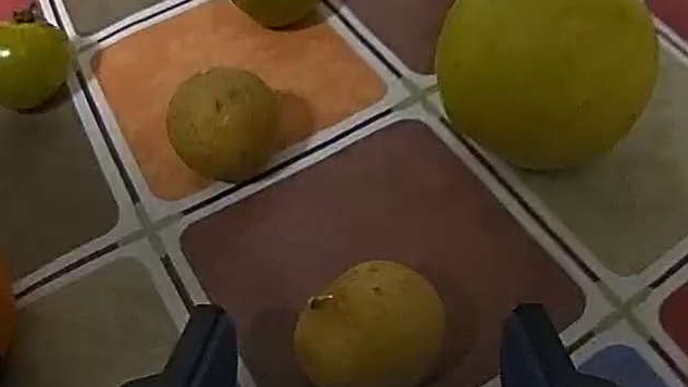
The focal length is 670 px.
The brownish fruit at x=222, y=122: how wide? I need it in m. Round it.
=> 0.03 m.
What's the depth to the small yellow fruit at x=371, y=327? I need it in m. Round it.
=> 0.12 m.
